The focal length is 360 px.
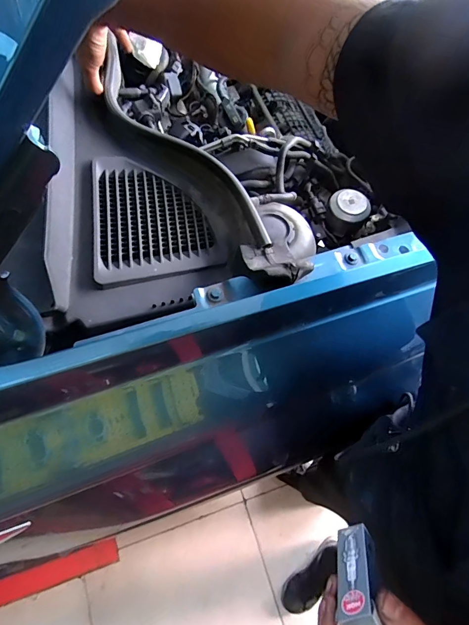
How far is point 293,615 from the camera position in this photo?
1.222m

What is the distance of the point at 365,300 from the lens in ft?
1.398

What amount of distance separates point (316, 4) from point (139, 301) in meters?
0.325

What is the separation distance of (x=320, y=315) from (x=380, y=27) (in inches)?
9.99

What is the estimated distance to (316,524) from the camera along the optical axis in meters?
1.305

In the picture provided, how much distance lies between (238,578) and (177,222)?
1318mm

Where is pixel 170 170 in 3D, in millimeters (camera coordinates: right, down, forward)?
(-89, -198, 511)

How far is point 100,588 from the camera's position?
1240mm

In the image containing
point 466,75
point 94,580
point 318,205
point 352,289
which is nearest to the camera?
point 466,75

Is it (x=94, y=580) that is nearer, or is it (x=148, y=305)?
(x=148, y=305)

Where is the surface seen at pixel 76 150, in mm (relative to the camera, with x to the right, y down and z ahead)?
(-209, -215, 484)

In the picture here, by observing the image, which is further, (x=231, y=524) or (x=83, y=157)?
(x=231, y=524)

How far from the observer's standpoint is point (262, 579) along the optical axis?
4.175 ft

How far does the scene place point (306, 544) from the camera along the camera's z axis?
50.99 inches

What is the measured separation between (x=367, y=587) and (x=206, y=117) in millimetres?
916

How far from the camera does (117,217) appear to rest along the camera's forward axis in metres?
0.463

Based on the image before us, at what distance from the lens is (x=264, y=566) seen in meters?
1.281

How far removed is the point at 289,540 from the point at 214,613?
344 mm

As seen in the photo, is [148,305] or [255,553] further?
[255,553]

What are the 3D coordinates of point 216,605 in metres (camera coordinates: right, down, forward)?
(-0.062, 1.006, 1.252)

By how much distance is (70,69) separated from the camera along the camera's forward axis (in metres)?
0.523

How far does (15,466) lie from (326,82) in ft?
1.740

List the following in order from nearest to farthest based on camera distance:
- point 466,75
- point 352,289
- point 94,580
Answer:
point 466,75
point 352,289
point 94,580
